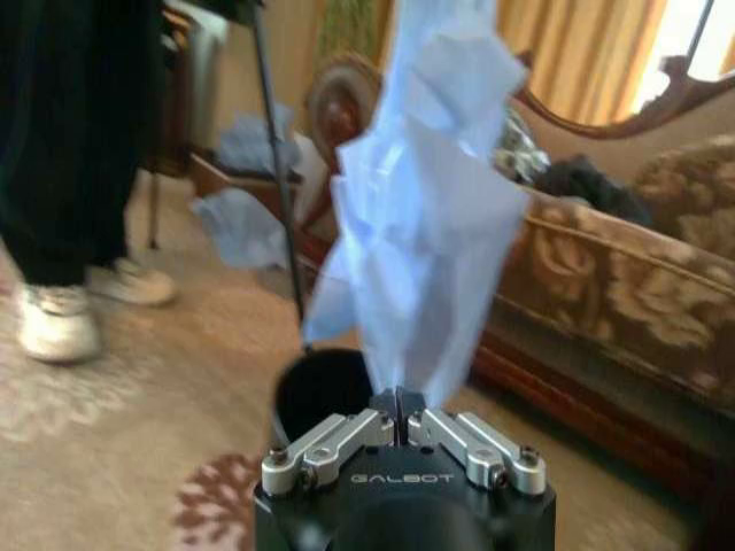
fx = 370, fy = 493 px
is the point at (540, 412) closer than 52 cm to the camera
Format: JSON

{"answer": false}

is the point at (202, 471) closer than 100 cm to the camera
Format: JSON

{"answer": true}

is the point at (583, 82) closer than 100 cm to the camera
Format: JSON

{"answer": false}

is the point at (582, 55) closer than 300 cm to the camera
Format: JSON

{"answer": true}

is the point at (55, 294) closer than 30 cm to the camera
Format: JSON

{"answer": false}

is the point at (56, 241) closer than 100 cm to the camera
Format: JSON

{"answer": true}

